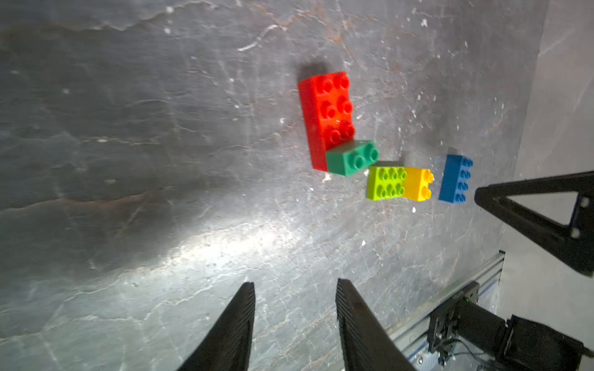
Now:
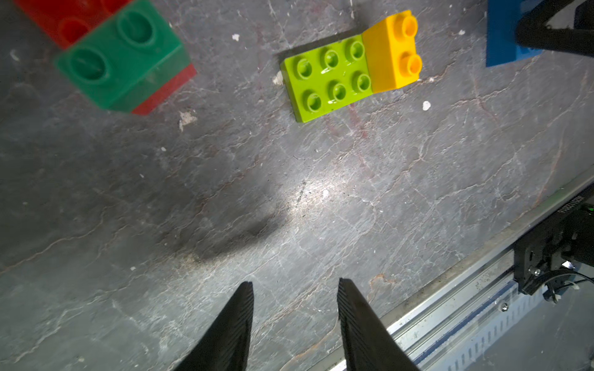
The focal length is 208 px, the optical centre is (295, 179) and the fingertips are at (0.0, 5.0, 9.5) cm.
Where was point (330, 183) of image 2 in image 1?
[367, 238]
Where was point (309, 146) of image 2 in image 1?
[366, 212]
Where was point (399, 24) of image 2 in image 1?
[426, 174]
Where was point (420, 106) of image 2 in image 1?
[411, 209]
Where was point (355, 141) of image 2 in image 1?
[383, 217]
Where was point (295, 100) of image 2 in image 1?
[373, 187]
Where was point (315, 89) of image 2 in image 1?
[383, 186]
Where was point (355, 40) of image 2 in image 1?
[403, 169]
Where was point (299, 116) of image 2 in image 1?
[371, 196]
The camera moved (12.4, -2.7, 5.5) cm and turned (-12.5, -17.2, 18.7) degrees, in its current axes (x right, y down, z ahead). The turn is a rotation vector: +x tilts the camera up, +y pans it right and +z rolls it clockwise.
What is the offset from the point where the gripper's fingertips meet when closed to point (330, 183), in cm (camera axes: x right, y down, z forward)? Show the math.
Same point in image 1: (367, 238)
Lens distortion: small
With the camera's turn undone = (367, 238) rotated by (12.5, 17.2, -18.7) degrees = (454, 157)
Disparity in x = 454 - 330 = 124 px
Pixels from centre = 454 - 295 = 159 px
Depth = (focal length * move right - pixels from centre * move ahead) / disparity = (208 * 12.4 - 159 * 5.5) / 124 = (2579.2 - 874.5) / 124 = 1704.7 / 124 = 13.7 cm
Right of the camera = (x - centre x) * depth / focal length = (330 - 295) * 13.7 / 208 = 2.3 cm
Down from the camera = (y - centre y) * depth / focal length = (183 - 179) * 13.7 / 208 = 0.3 cm
From the fingertips = (right, down, depth) - fingertips = (2.3, 0.3, 13.7) - (0.0, 5.0, 9.5) = (2.3, -4.7, 4.2) cm
Would closing now pinch that exact spot? no
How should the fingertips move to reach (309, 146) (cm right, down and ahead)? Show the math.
Same point in image 1: (366, 212)
Lens distortion: small
With the camera's turn undone = (366, 212) rotated by (12.5, 17.2, -18.7) degrees = (446, 128)
Disparity in x = 446 - 309 = 137 px
Pixels from centre = 446 - 295 = 151 px
Depth = (focal length * move right - pixels from centre * move ahead) / disparity = (208 * 12.4 - 151 * 5.5) / 137 = (2579.2 - 830.5) / 137 = 1748.7 / 137 = 12.8 cm
Right of the camera = (x - centre x) * depth / focal length = (309 - 295) * 12.8 / 208 = 0.9 cm
Down from the camera = (y - centre y) * depth / focal length = (146 - 179) * 12.8 / 208 = -2.0 cm
From the fingertips = (right, down, depth) - fingertips = (0.9, -2.0, 12.8) - (0.0, 5.0, 9.5) = (0.9, -7.0, 3.3) cm
Would closing now pinch that exact spot? no
